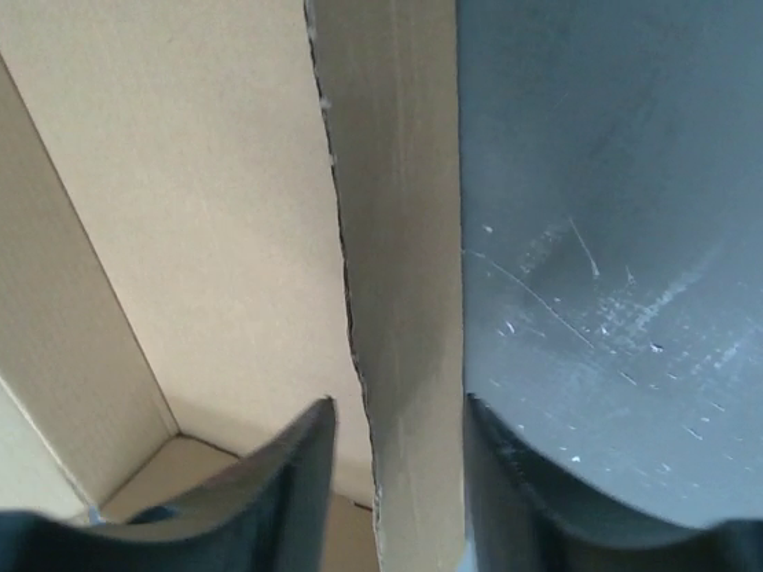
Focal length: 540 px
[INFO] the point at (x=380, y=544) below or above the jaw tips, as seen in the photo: below
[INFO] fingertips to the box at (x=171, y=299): 14cm
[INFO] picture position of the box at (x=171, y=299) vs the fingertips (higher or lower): higher
